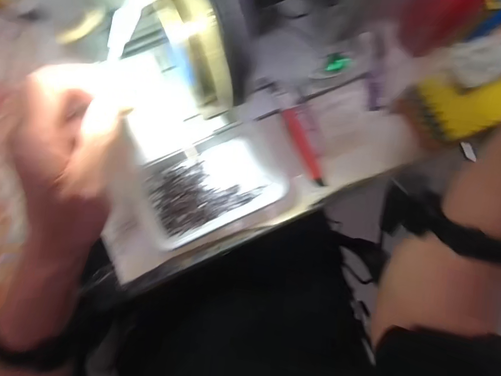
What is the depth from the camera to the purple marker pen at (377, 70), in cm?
39.9
